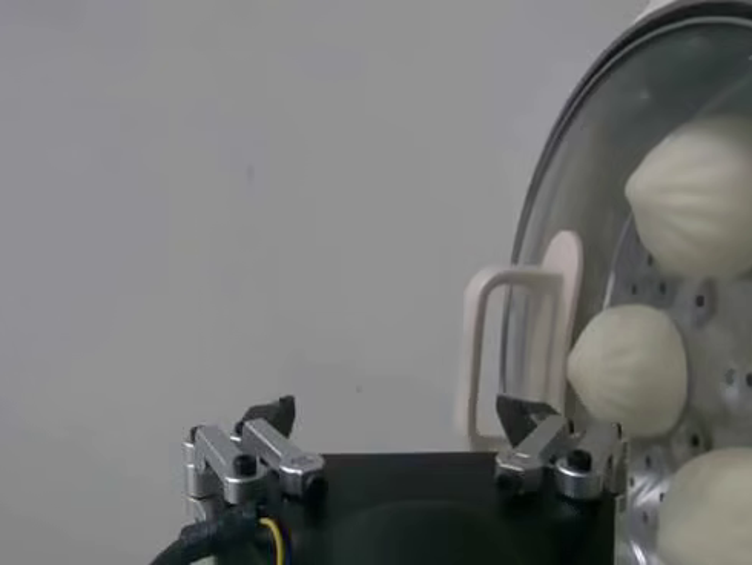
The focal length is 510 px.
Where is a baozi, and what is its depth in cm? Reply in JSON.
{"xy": [711, 189], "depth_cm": 21.7}
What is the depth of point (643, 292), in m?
0.323
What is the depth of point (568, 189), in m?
0.325
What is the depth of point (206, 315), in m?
0.548
